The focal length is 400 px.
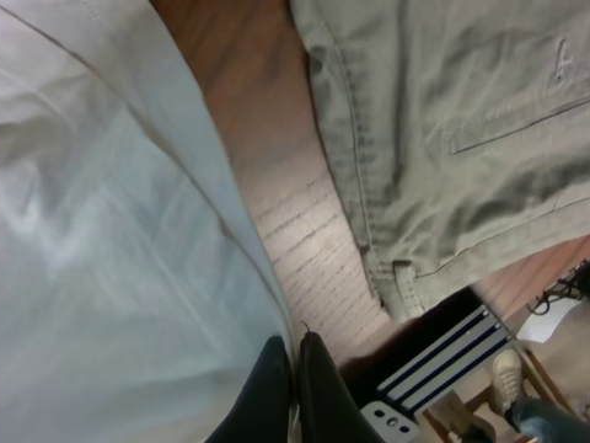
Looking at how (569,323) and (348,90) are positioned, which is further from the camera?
(569,323)

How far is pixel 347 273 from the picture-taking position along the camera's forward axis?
269mm

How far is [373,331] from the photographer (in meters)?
0.299

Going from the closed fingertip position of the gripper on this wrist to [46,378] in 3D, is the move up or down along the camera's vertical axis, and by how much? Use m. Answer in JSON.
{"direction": "down", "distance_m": 0.060}

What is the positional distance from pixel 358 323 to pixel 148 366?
0.146 meters

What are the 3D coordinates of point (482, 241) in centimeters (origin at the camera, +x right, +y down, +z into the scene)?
(12.0, 1.3, 25.5)

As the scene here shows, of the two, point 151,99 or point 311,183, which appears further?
point 311,183

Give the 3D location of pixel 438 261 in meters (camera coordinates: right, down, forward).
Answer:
(0.088, 0.025, 0.246)

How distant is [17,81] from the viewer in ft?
0.616

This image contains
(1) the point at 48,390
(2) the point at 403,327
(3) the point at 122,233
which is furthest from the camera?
(2) the point at 403,327

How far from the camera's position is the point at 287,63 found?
0.200 m

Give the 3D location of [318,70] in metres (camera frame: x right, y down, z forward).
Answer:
(0.011, -0.072, 0.189)

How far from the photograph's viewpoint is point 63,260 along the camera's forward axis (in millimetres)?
220

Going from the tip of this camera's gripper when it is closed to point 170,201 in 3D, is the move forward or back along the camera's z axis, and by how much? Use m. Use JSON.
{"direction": "forward", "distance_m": 0.119}

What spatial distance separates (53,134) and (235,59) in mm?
99

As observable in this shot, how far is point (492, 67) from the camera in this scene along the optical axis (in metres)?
0.203

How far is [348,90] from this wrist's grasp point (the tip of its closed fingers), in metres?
0.137

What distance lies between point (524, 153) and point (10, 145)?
0.923 ft

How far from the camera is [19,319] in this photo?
0.228 m

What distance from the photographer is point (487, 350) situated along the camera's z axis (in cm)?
30.3

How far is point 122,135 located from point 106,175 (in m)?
0.023

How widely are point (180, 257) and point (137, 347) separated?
0.064m

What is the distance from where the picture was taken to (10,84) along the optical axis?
18.8 centimetres

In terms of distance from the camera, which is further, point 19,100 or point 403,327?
point 403,327

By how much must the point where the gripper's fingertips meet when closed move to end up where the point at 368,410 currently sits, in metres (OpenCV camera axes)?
(0.055, 0.106, 0.201)

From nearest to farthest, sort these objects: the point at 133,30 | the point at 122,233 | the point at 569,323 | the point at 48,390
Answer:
1. the point at 133,30
2. the point at 122,233
3. the point at 48,390
4. the point at 569,323

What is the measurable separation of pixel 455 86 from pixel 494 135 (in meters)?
0.045
